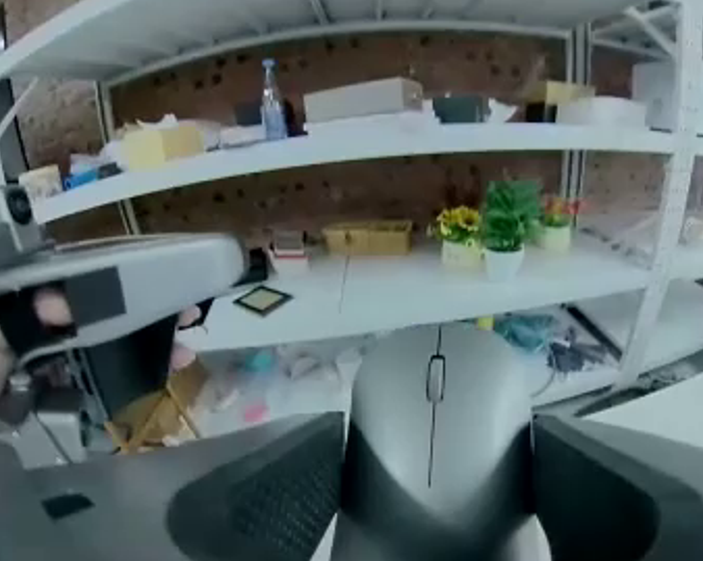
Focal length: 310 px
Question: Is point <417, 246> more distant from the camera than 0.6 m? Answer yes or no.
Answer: Yes

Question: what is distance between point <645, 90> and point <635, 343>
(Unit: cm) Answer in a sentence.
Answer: The 3D distance between point <645, 90> and point <635, 343> comes to 95.7 cm.

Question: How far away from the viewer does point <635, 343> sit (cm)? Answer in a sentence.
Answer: The camera is separated from point <635, 343> by 82.2 cm.

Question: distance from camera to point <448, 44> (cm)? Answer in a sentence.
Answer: In this image, the depth of point <448, 44> is roughly 100.6 cm.

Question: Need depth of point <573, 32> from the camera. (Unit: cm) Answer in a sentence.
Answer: The depth of point <573, 32> is 84.7 cm.

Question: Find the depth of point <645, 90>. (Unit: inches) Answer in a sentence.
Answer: Point <645, 90> is at a depth of 27.3 in.

